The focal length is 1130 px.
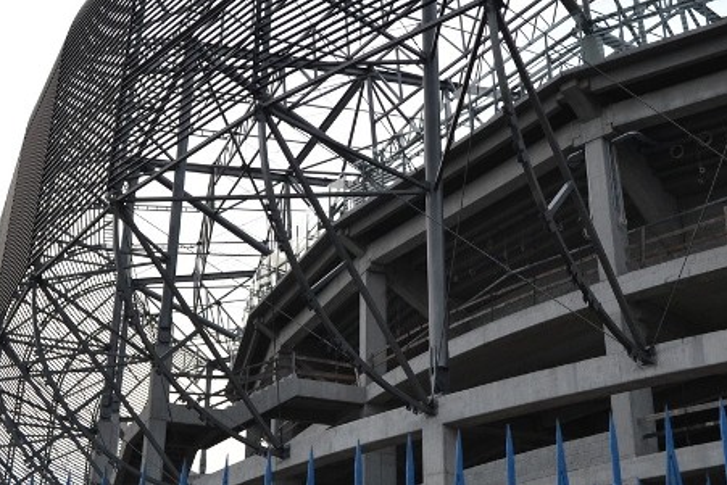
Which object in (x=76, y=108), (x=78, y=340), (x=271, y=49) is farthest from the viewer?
(x=78, y=340)

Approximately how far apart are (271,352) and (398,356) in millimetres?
16527

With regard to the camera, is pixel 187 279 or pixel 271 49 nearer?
pixel 271 49

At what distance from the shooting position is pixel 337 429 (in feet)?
73.0

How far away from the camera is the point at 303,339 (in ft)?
108

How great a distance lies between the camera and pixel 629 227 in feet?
76.8

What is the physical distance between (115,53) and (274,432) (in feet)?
39.1

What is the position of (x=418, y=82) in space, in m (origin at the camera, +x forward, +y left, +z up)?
(26.12, -1.27, 3.71)

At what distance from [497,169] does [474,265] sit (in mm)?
5491

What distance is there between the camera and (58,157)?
28046mm

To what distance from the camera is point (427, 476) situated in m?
18.8

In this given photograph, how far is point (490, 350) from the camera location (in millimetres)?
21922

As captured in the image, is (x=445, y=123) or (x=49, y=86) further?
(x=49, y=86)

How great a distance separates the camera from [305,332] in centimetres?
3064

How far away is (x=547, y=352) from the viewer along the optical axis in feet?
76.3

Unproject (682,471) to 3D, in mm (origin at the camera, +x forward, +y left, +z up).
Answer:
(16937, -4722, -3375)

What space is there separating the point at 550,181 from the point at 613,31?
4.38 m

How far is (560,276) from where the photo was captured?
2451 centimetres

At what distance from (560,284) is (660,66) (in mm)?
5297

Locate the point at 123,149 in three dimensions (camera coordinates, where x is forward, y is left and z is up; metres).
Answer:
(21.00, 4.45, 1.74)

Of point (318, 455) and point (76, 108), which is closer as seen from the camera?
point (318, 455)

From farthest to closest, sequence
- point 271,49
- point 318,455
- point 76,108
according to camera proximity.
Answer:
point 76,108 > point 318,455 > point 271,49

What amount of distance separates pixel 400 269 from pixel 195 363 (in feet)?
37.6
